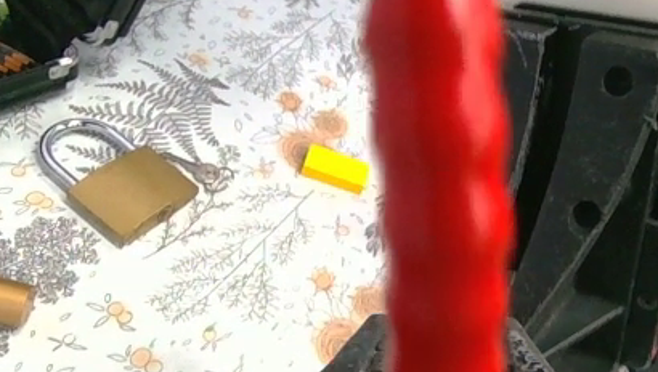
Next, the distance between pixel 304,358 and pixel 8,367. (Unit: inches)
6.6 inches
Next, the distance between pixel 23,181 and pixel 58,26. (Unit: inches)
4.6 inches
Next, the distance between pixel 443,231 and pixel 363,311. (Unit: inches)
17.0 inches
